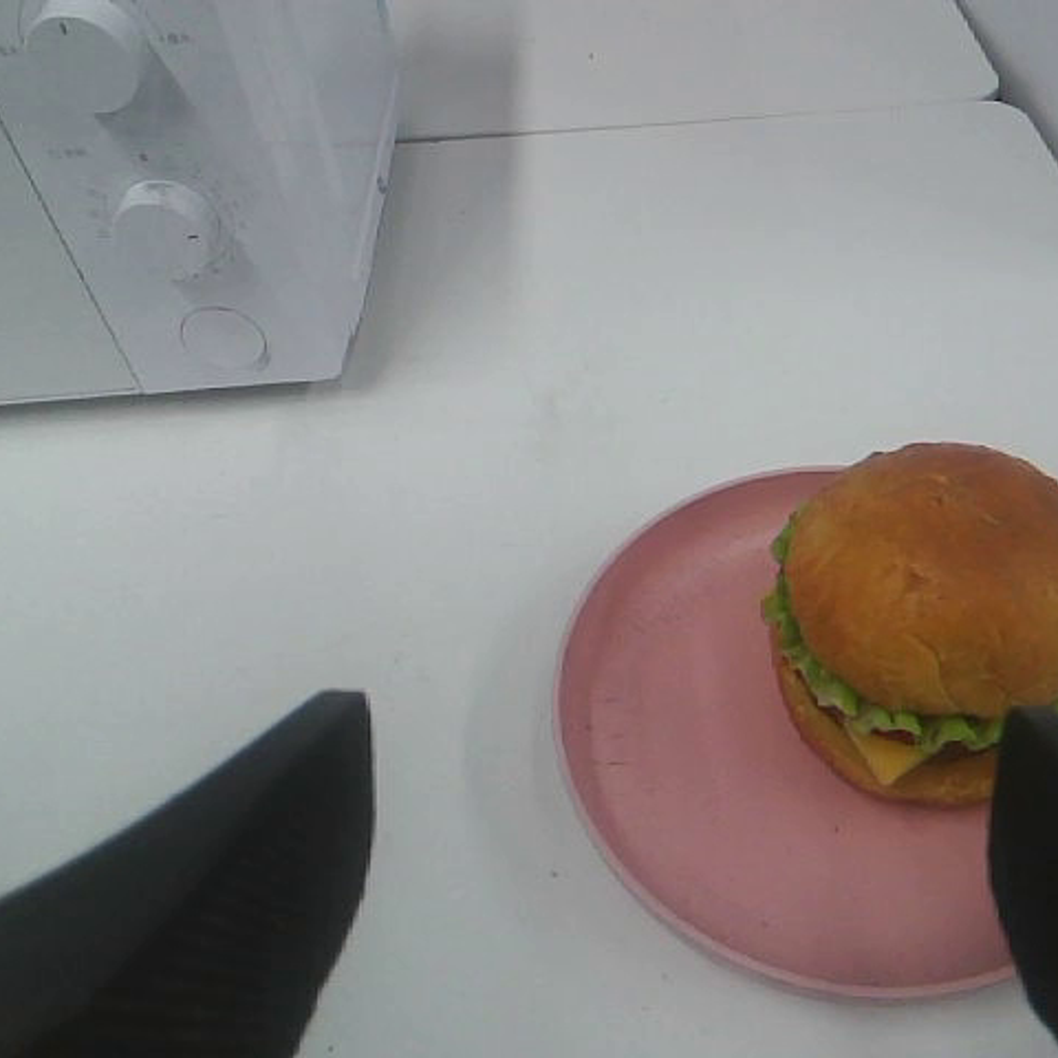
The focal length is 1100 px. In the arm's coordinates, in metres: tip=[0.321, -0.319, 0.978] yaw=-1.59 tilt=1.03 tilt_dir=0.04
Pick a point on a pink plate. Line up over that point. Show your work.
Pink plate: pixel (653, 664)
Spot straight below the gripper: below the picture
Gap right in the picture ~ -0.035 m
Gap up in the picture ~ 0.158 m
Picture right, in the arm's axes = (cos(yaw), sin(yaw)) = (cos(-1.59), sin(-1.59)) = (-0.019, -1.000)
Picture up, in the arm's axes = (-sin(yaw), cos(yaw)) = (1.000, -0.019)
Move = gap right * picture right + gap up * picture up = -0.035 * (-0.019, -1.000) + 0.158 * (1.000, -0.019) = (0.159, 0.032) m
Target = tip + move = (0.321, -0.319) + (0.159, 0.032) = (0.480, -0.287) m
Distance to move = sqrt(0.159**2 + 0.032**2) = 0.162 m
Lined up before the move (within 0.02 m)? 0.162 >= 0.02, so no
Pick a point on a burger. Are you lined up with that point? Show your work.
Burger: pixel (942, 583)
Spot straight below the gripper: below the picture
Gap right in the picture ~ 0.057 m
Gap up in the picture ~ 0.132 m
Picture right, in the arm's axes = (cos(yaw), sin(yaw)) = (cos(-1.59), sin(-1.59)) = (-0.019, -1.000)
Picture up, in the arm's axes = (-sin(yaw), cos(yaw)) = (1.000, -0.019)
Move = gap right * picture right + gap up * picture up = 0.057 * (-0.019, -1.000) + 0.132 * (1.000, -0.019) = (0.131, -0.060) m
Target = tip + move = (0.321, -0.319) + (0.131, -0.060) = (0.452, -0.379) m
Distance to move = sqrt(0.131**2 + (-0.060)**2) = 0.144 m
Lined up (within 0.02 m)? 0.144 >= 0.02, so no
